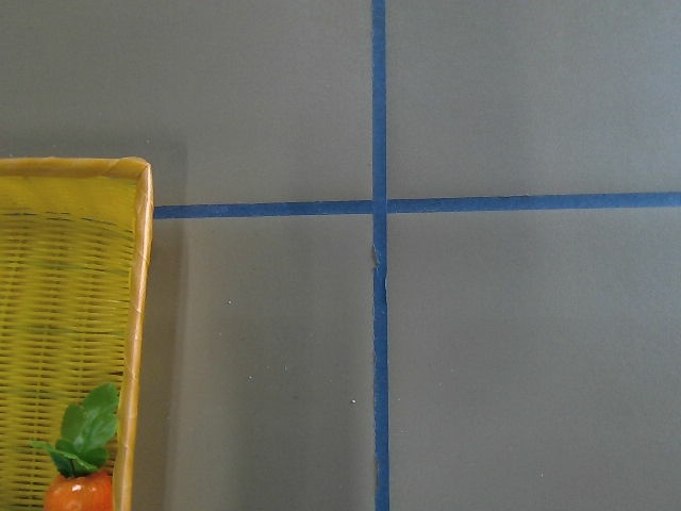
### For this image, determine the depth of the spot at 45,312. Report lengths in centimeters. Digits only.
37.6

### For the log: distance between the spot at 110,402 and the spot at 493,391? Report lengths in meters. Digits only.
0.274

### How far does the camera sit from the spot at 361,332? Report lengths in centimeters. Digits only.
35.9

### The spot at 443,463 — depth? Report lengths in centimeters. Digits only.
34.7

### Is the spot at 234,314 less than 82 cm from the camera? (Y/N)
Y.

